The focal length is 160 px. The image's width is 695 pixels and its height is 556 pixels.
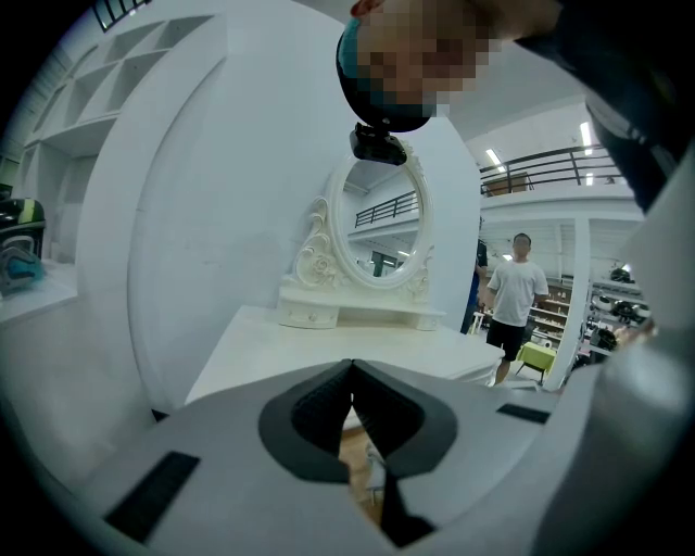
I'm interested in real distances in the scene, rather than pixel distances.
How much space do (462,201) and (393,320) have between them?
3.047 ft

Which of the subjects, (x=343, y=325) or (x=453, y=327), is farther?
(x=453, y=327)

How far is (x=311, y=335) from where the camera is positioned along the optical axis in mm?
391

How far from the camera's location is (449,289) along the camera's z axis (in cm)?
88.0

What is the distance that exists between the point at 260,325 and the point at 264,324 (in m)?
0.015

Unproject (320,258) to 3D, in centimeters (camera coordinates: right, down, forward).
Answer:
(-8.7, -5.9, 53.1)

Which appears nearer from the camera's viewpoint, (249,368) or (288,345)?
(249,368)

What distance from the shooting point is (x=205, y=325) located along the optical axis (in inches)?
17.03

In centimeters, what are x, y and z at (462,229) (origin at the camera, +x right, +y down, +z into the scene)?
(74.0, -30.6, 91.0)

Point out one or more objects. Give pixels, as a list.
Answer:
- ornate oval mirror (381, 227)
- person (516, 293)

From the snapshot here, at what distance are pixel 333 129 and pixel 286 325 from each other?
74.0 cm

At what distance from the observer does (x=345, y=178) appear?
55.5 centimetres

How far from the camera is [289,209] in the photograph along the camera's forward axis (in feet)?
1.683

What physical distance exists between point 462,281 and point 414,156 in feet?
2.635

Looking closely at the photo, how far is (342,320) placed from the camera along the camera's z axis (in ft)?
1.742

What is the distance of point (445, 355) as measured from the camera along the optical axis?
41.7cm

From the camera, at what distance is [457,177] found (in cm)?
87.1

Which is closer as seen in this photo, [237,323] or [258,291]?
[237,323]
